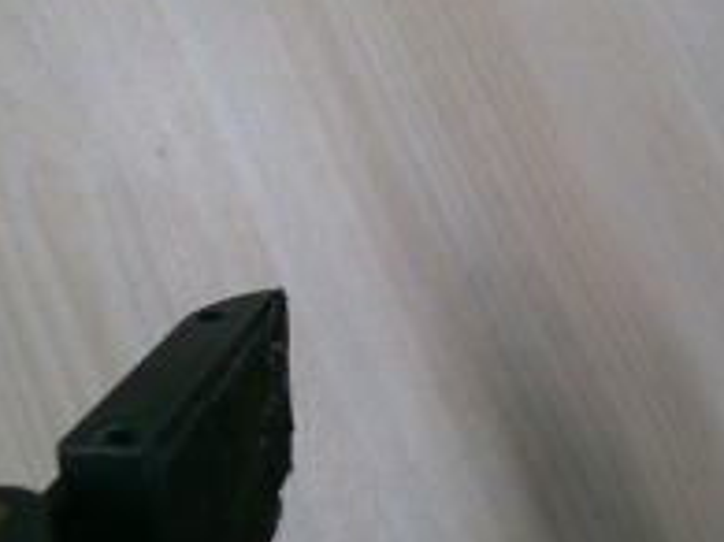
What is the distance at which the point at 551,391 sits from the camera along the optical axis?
140mm

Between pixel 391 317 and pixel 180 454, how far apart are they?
8.0 cm

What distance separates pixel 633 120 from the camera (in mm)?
139

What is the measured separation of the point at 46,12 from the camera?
16.8 centimetres

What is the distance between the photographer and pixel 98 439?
70 mm

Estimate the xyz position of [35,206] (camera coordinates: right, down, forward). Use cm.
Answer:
(-6.2, -1.2, 16.6)

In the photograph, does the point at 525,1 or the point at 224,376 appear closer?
the point at 224,376

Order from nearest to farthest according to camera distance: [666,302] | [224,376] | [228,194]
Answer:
[224,376], [666,302], [228,194]

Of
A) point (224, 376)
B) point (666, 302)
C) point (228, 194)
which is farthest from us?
point (228, 194)

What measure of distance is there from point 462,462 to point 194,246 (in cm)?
6.4

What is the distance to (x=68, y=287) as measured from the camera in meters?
0.16

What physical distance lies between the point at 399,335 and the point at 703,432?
5.6 centimetres

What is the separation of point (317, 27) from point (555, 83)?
4.6 cm

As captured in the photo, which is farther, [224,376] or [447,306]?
[447,306]

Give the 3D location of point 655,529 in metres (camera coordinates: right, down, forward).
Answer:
(0.051, 0.045, 0.134)

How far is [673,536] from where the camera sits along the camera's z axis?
13.3 centimetres

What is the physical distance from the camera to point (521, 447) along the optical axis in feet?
0.46

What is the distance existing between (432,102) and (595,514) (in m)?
0.08

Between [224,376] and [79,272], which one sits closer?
[224,376]

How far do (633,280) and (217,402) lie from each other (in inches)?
3.38

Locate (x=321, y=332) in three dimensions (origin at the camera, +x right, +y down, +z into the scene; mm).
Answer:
(-7, 11, 151)

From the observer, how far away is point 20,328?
16.5 cm

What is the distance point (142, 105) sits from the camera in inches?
6.38
